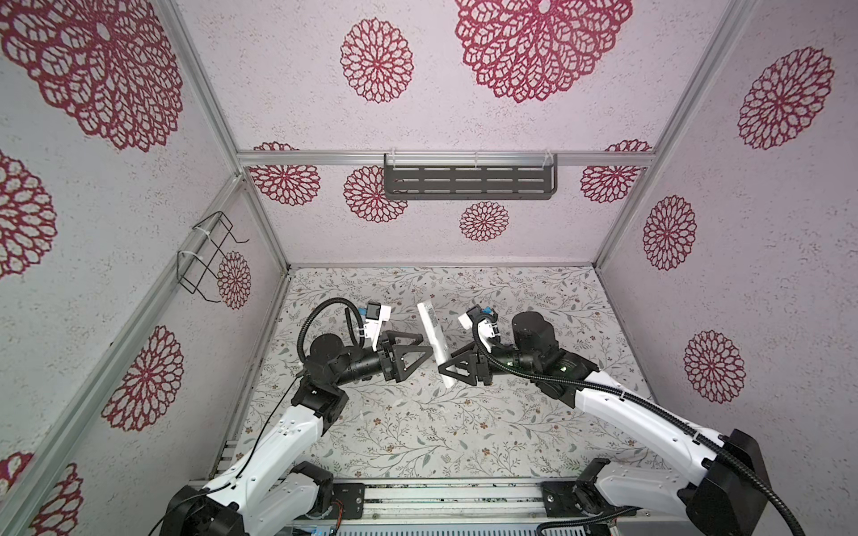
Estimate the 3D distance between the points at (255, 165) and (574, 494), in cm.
119.7
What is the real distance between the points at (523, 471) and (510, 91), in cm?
93.5
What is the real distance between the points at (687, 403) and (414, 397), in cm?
71.5
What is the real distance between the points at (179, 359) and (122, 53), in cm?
60.8
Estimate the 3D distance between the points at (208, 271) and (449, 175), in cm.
67.0
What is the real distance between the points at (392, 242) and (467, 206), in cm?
29.5
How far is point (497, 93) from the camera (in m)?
0.836
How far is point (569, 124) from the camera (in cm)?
89.6
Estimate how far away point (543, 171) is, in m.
0.957
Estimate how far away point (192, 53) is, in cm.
74.8
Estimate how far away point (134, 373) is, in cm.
64.1
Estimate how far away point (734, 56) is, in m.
0.741
